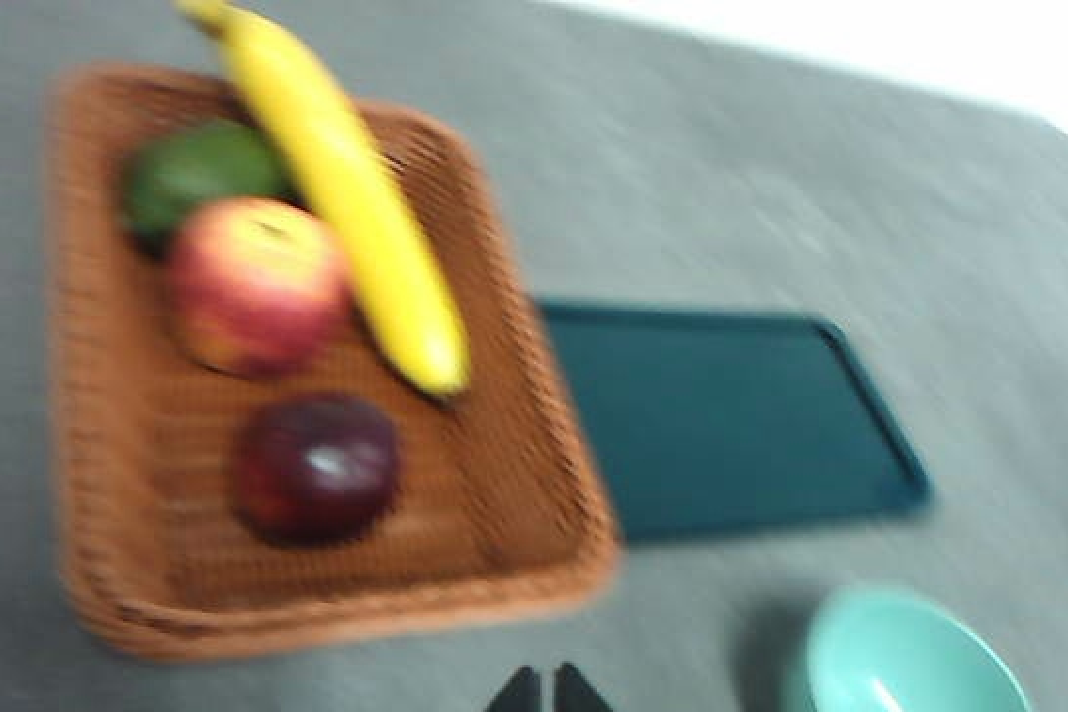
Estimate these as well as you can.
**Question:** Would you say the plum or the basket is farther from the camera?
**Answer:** The basket.

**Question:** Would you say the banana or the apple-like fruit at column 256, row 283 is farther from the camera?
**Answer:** The banana.

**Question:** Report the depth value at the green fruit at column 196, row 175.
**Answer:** About 388 millimetres.

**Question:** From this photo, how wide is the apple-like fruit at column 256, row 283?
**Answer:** About 70 millimetres.

